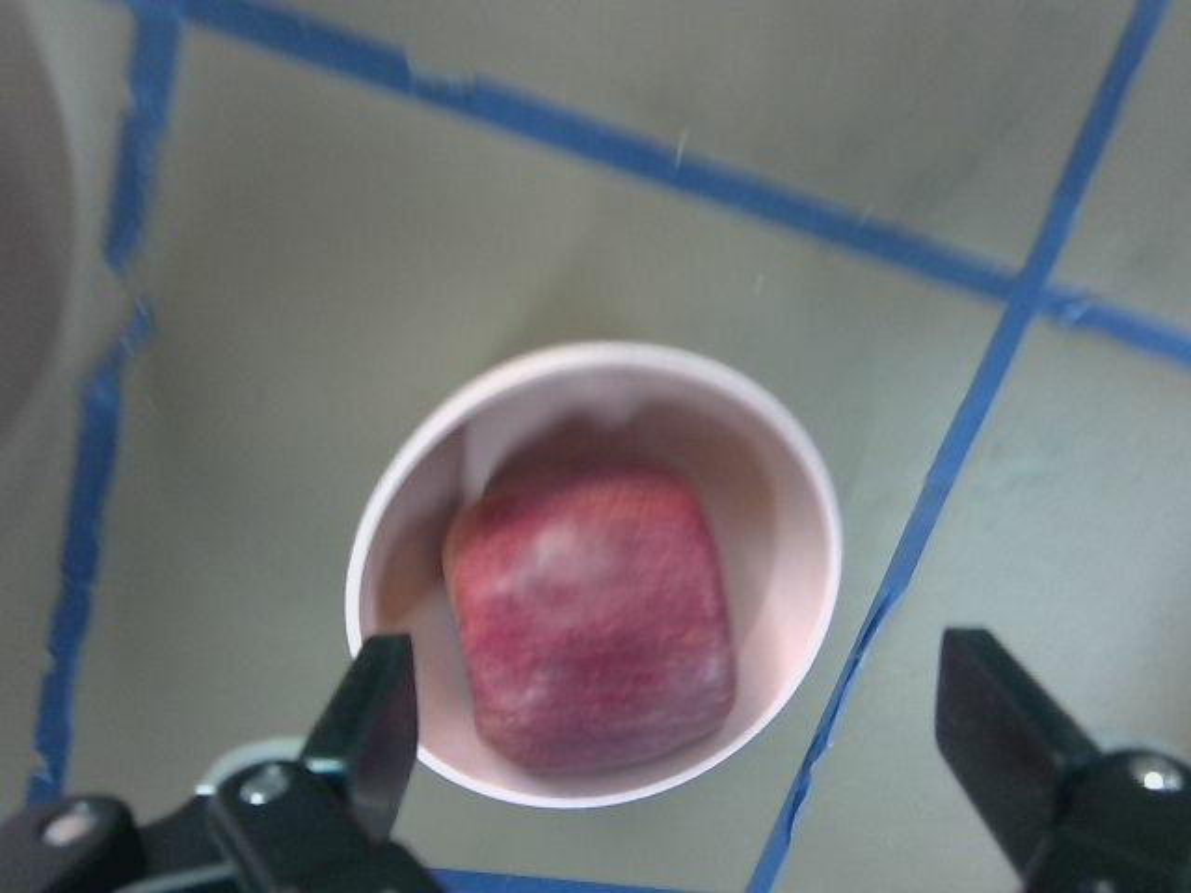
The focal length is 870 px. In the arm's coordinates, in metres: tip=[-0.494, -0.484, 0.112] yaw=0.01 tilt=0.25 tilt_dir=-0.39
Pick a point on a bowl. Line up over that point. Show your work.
Bowl: at (672, 408)
Spot straight below the gripper: (628, 569)
Offset right in the image ≈ 0.023 m
Offset up in the image ≈ 0.023 m
Image right, in the arm's axes = (cos(yaw), sin(yaw)) = (cos(0.01), sin(0.01)) = (1.000, 0.010)
Image up, in the arm's axes = (-sin(yaw), cos(yaw)) = (-0.010, 1.000)
Move = offset right × image right + offset up × image up = 0.023 × (1.000, 0.010) + 0.023 × (-0.010, 1.000) = (0.023, 0.023) m
Goal = tip + move = (-0.494, -0.484) + (0.023, 0.023) = (-0.471, -0.461) m
Distance to move = √(0.023² + 0.023²) = 0.033 m
Already lined up (within 0.02 m)? 0.033 ≥ 0.02, so no
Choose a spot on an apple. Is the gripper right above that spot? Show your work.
Apple: at (581, 572)
Spot straight below the gripper: (628, 569)
Offset right in the image ≈ -0.011 m
Offset up in the image ≈ 0.000 m
Image right, in the arm's axes = (cos(yaw), sin(yaw)) = (cos(0.01), sin(0.01)) = (1.000, 0.010)
Image up, in the arm's axes = (-sin(yaw), cos(yaw)) = (-0.010, 1.000)
Move = offset right × image right + offset up × image up = -0.011 × (1.000, 0.010) + 0.000 × (-0.010, 1.000) = (-0.011, 0.000) m
Goal = tip + move = (-0.494, -0.484) + (-0.011, 0.000) = (-0.505, -0.484) m
Distance to move = √((-0.011)² + 0.000²) = 0.011 m
Lined up (within 0.02 m)? 0.011 < 0.02, so yes
